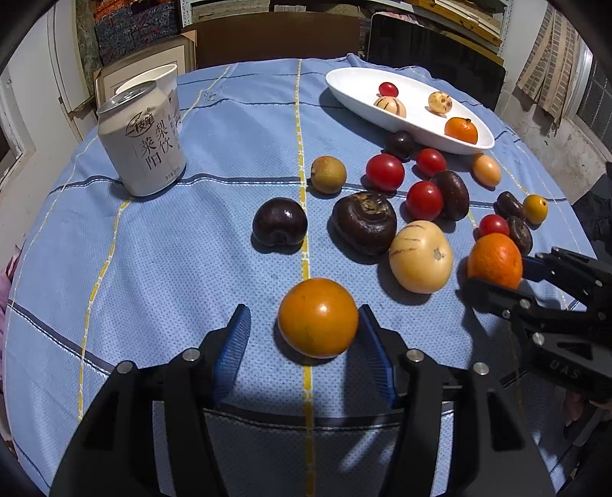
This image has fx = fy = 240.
How far does point <461, 129> lie from the point of view of this shot? Use a full sentence. -> The distance from the camera to point <461, 129> is 202 mm.
For my depth test, please say which of the smooth orange fruit seen at <318, 317> and the white drink can seen at <142, 140> is the farther object. Use a full sentence. -> Of the smooth orange fruit seen at <318, 317> and the white drink can seen at <142, 140>, the one with the larger depth is the white drink can.
What's the difference between how far point <475, 191> is and how far point <148, 416> is from the camera? Use a full sentence. -> Point <475, 191> sits deeper in the scene than point <148, 416>, by 148 mm.
From the viewpoint of this shot, is point <126, 157> under 200 mm away? Answer yes or no. -> yes
